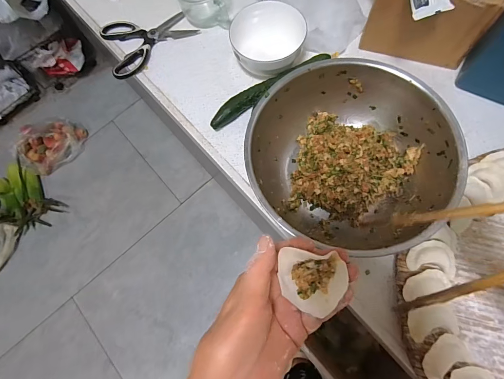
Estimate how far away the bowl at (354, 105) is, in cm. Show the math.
Edge pixels: (244, 156), (467, 156)
Physical size parallel to the image plane ≈ 32.0 cm
Size in the image = 467 - 244 = 223 px
Focal length ≈ 290 px
Distance from the camera = focal length × physical size / size in the image = 290 × 32.0 / 223 = 41.6 cm
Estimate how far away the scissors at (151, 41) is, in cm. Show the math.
Edge pixels: (102, 39), (183, 13)
Physical size parallel to the image plane ≈ 16.8 cm
Size in the image = √((183 - 102)² + (39 - 13)²) = 85 px
Distance from the camera = focal length × physical size / size in the image = 290 × 16.8 / 85 = 57.3 cm
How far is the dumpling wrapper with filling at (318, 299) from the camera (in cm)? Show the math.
Edge pixels: (278, 280), (349, 280)
Physical size parallel to the image plane ≈ 5.8 cm
Size in the image = 349 - 278 = 71 px
Distance from the camera = focal length × physical size / size in the image = 290 × 5.8 / 71 = 23.7 cm
